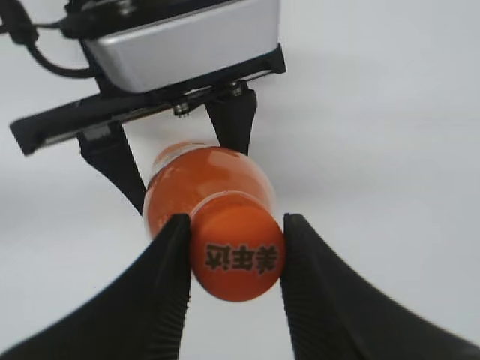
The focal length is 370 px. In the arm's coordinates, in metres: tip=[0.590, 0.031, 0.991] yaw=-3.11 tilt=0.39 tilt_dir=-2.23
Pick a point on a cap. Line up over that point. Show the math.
Cap: at (236, 254)
Spot straight below the gripper: (238, 243)
Offset right in the image ~ -0.005 m
Offset up in the image ~ 0.002 m
Image right, in the arm's axes = (cos(yaw), sin(yaw)) = (cos(-3.11), sin(-3.11)) = (-1.000, -0.032)
Image up, in the arm's axes = (-sin(yaw), cos(yaw)) = (0.032, -1.000)
Move = offset right * image right + offset up * image up = -0.005 * (-1.000, -0.032) + 0.002 * (0.032, -1.000) = (0.005, -0.002) m
Goal = tip + move = (0.590, 0.031) + (0.005, -0.002) = (0.595, 0.029) m
Distance to move = sqrt(0.005**2 + (-0.002)**2) = 0.005 m
Lined up before the move (within 0.02 m)? 0.005 < 0.02, so yes
